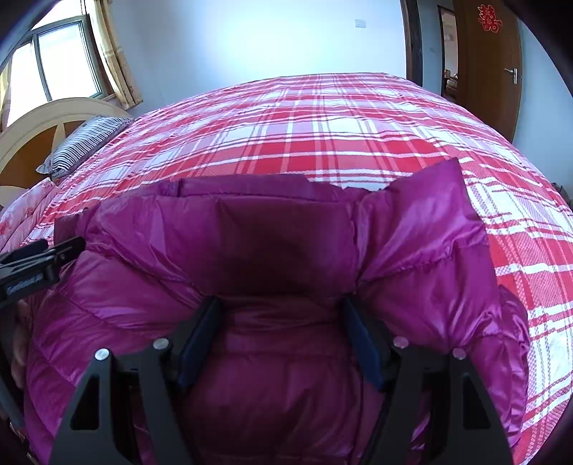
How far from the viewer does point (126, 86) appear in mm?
1075

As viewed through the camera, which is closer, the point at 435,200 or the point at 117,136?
the point at 435,200

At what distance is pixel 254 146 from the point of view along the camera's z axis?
28.2cm

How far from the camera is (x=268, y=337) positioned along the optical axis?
0.346 feet

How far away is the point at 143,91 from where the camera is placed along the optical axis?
1.469 meters

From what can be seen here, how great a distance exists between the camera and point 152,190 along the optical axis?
0.468 ft

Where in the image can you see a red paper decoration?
(489,18)

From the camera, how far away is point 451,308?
3.53 inches

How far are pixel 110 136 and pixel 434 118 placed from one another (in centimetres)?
145.3

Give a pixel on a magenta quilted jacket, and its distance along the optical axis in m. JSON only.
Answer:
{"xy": [250, 250], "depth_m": 0.115}

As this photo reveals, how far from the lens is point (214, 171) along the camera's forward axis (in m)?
0.255

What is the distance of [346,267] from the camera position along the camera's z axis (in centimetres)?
11.1

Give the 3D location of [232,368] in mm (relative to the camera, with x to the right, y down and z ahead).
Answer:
(-23, 60, 92)

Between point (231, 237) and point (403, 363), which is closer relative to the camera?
point (403, 363)

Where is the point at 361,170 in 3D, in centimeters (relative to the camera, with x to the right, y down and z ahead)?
(8.6, -7.8, 21.0)

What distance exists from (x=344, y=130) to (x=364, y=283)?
0.257 meters

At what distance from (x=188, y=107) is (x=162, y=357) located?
91.9 centimetres

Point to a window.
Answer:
[53, 60]

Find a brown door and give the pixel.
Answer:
[491,72]

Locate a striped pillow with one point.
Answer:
(82, 142)

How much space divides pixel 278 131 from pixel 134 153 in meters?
0.394

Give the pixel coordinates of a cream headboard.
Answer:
[43,118]

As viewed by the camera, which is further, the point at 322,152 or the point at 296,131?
the point at 296,131
